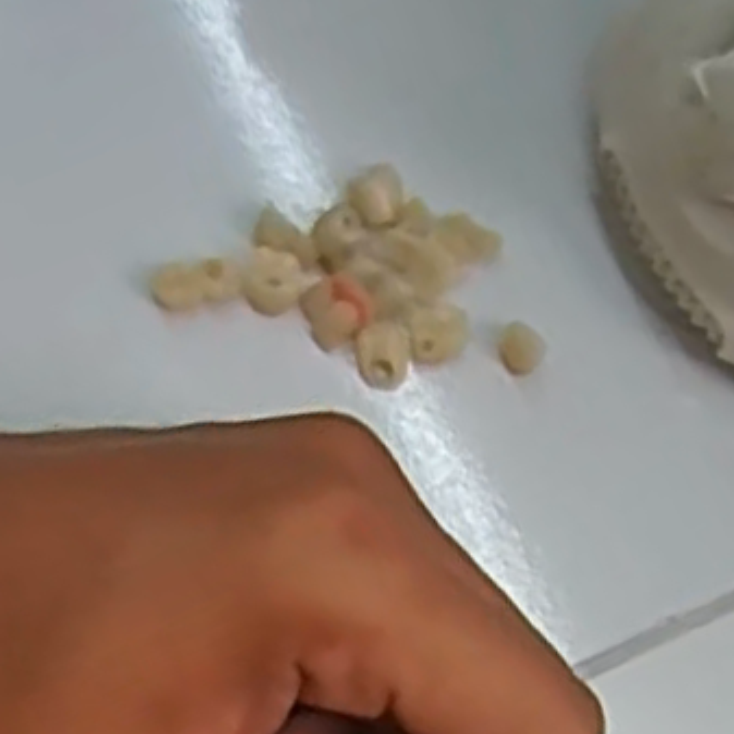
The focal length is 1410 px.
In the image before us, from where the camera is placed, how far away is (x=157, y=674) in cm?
20.1

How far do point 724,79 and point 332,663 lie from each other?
4.78 inches

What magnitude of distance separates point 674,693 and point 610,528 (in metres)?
0.04

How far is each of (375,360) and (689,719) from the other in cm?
9.6

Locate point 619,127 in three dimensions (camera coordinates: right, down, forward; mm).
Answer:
(51, -47, 286)

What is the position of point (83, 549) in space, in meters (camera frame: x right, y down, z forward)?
(-0.042, 0.027, 0.209)

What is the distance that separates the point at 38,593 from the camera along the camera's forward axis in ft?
0.67

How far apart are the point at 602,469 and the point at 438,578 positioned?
0.09 m

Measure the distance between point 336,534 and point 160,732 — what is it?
0.04 meters

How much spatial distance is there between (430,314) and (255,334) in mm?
37

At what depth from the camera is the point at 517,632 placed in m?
0.21

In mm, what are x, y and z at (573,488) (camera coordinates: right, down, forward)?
(42, 25, 286)

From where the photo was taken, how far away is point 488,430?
290 millimetres

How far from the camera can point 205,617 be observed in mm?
200

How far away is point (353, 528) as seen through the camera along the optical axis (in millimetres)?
202

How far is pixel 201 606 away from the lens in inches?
7.87

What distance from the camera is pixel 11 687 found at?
20.4 cm

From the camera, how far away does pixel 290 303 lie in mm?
296
